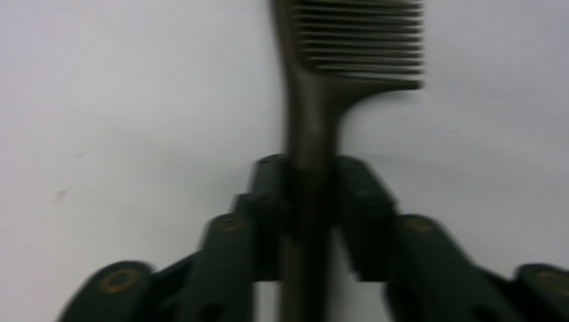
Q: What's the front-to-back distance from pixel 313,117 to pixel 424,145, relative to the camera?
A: around 0.023 m
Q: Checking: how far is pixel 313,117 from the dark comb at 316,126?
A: around 0.003 m
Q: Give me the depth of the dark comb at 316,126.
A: around 0.082 m
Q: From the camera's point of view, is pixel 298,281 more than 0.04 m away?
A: yes
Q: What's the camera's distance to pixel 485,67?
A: around 0.100 m
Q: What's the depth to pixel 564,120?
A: around 0.101 m
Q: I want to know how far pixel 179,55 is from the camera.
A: around 0.104 m
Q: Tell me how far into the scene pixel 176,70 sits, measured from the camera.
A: around 0.105 m
